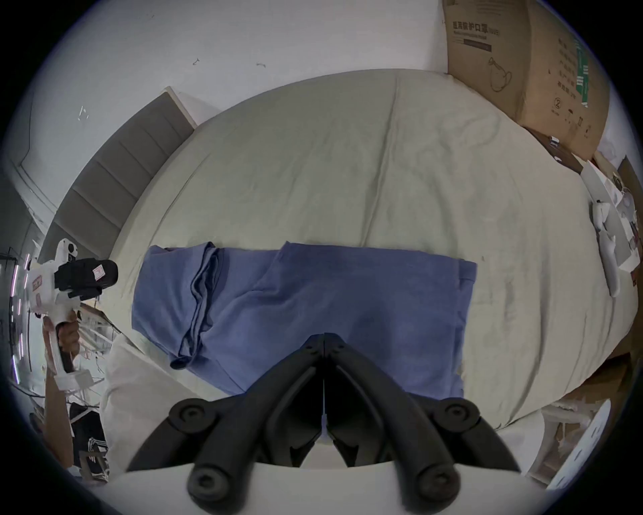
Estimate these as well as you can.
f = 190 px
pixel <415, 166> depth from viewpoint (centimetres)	22
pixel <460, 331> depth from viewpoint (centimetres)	12
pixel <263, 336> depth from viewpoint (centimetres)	15
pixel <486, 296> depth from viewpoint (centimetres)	14
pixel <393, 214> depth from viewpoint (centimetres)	20
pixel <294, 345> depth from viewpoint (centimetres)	14
